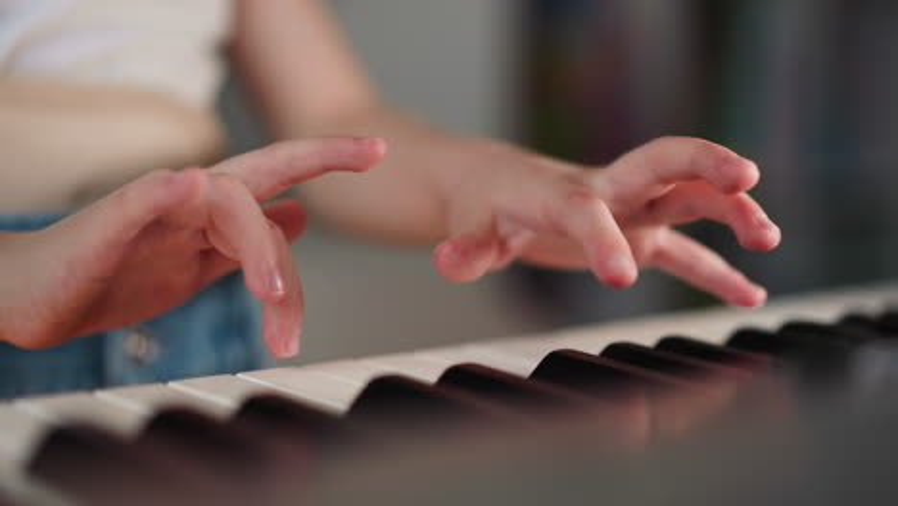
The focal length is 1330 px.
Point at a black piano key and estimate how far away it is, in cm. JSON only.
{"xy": [413, 403], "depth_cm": 44.6}
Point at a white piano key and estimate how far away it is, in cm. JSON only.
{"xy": [160, 399], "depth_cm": 44.5}
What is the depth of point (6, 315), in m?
0.514
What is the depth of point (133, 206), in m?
0.480
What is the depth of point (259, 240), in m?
0.487
